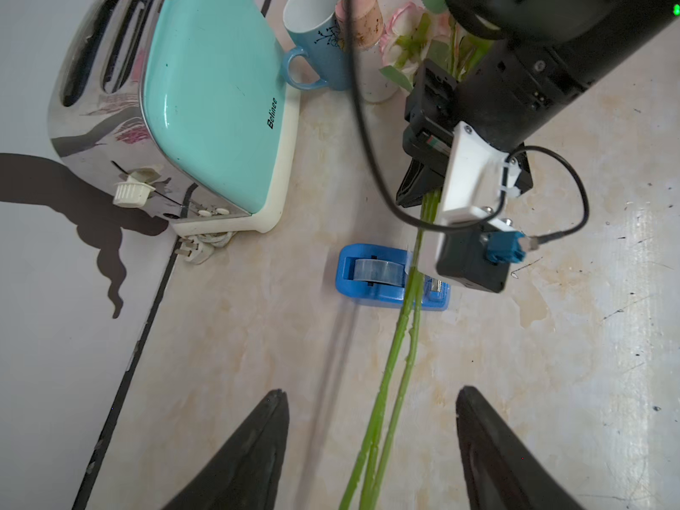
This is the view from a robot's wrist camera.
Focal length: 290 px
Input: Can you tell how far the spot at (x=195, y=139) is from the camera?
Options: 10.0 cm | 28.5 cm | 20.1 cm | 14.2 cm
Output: 28.5 cm
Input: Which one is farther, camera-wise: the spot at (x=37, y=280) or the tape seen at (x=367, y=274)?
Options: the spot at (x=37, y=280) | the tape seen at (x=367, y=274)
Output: the spot at (x=37, y=280)
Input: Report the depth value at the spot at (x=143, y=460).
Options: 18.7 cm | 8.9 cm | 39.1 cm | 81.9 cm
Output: 39.1 cm
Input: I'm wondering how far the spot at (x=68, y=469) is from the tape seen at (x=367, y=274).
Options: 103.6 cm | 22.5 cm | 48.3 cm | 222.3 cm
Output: 48.3 cm
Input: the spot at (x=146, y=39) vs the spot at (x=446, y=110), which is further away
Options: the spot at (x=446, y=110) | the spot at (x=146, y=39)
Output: the spot at (x=146, y=39)
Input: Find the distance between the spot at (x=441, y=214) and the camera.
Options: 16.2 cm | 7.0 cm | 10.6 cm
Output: 16.2 cm
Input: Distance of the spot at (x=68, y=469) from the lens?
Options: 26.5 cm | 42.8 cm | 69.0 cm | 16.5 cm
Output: 42.8 cm
